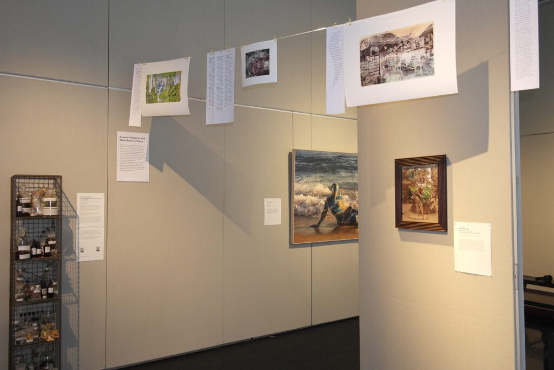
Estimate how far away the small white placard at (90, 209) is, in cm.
399.0
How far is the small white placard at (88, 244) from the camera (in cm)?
398.6
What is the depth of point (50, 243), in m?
3.617
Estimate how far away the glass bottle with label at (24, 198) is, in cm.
349.0
